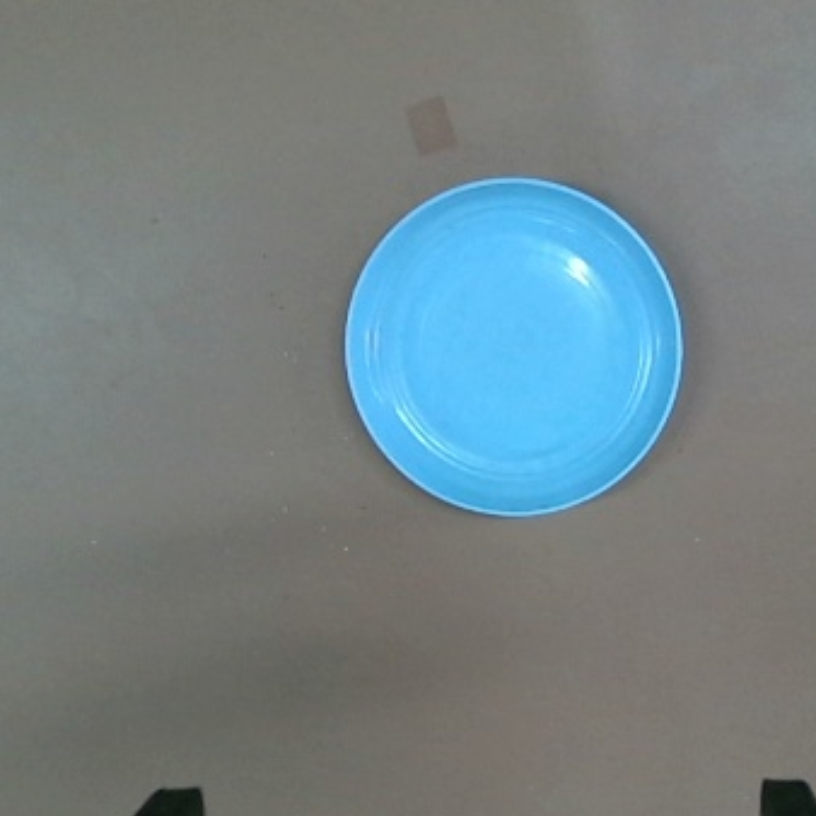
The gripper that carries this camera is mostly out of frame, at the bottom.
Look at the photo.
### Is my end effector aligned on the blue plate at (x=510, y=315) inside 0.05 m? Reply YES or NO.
NO

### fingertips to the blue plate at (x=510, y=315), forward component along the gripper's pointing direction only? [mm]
408

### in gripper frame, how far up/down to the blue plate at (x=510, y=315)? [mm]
up by 109

